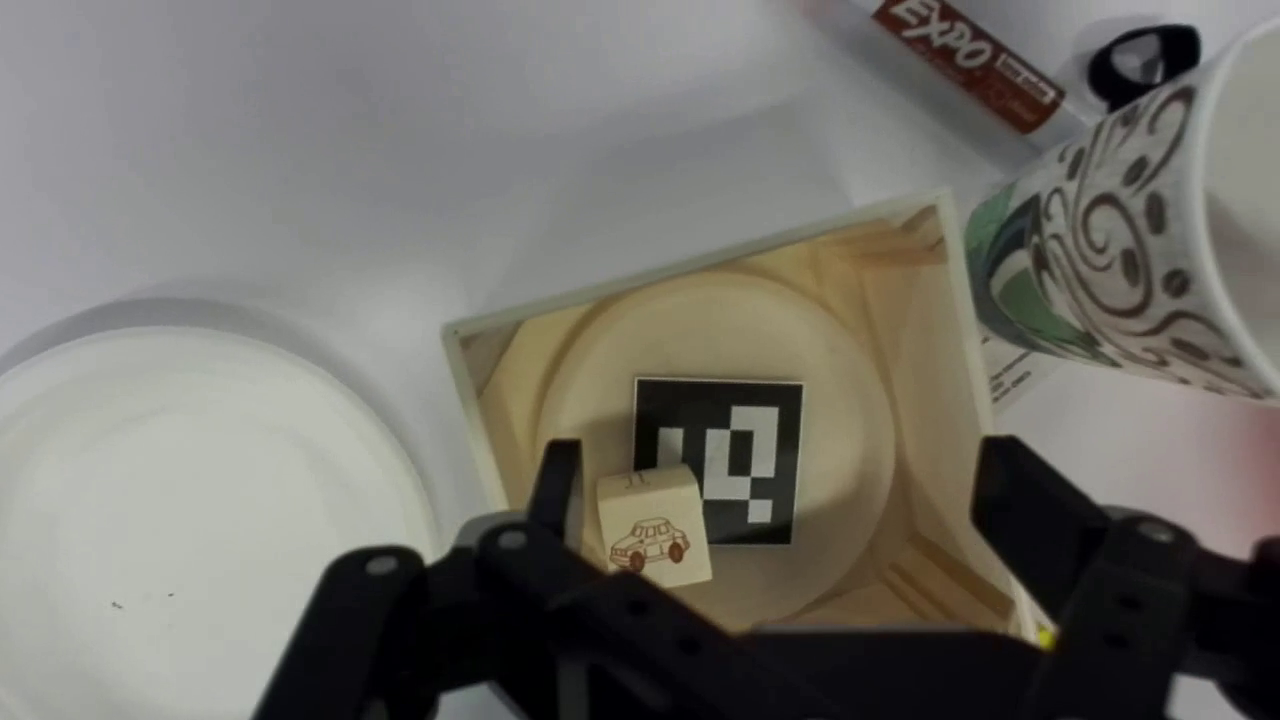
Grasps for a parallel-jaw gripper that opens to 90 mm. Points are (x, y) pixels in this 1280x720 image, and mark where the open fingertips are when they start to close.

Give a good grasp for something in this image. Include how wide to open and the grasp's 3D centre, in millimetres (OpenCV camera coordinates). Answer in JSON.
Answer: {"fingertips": [[569, 533], [731, 490]], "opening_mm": 52, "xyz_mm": [1, 46, 228]}

